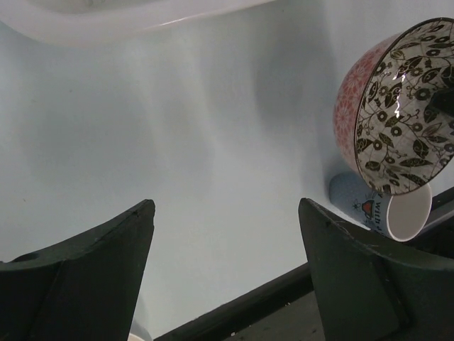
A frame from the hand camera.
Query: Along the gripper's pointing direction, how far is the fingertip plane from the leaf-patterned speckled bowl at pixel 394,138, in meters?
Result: 0.087m
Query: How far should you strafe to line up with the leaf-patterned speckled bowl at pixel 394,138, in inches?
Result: Right 5.6in
